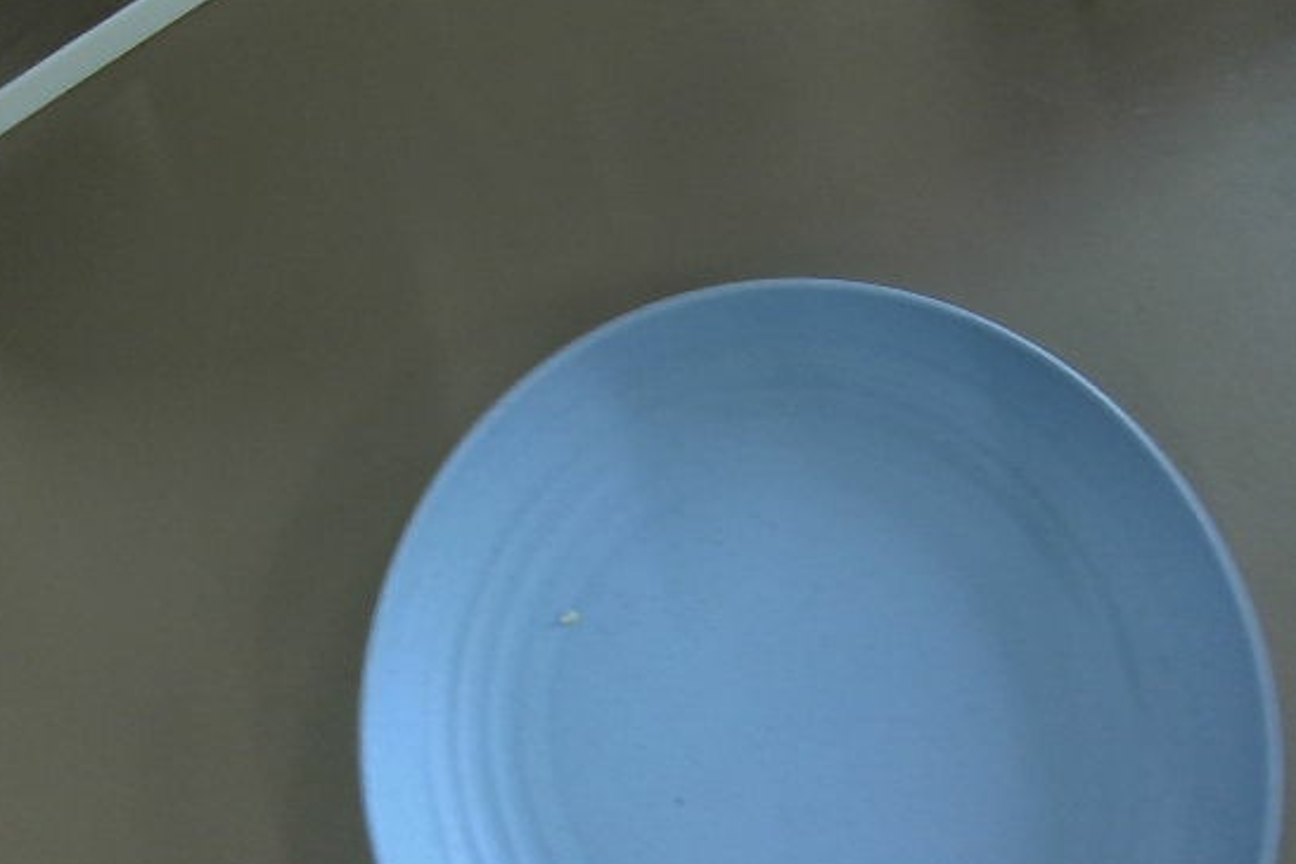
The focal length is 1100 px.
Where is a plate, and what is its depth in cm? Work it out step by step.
Pixel: (820, 708)
Endpoints: (363, 682), (1271, 682)
Size in the image = 1271 - 363 = 908 px
Physical size ≈ 22.9 cm
Distance from the camera = focal length × physical size / size in the image = 1100 × 22.9 / 908 = 27.7 cm
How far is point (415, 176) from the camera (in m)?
0.30
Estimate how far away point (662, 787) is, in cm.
28.7
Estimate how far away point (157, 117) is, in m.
0.30
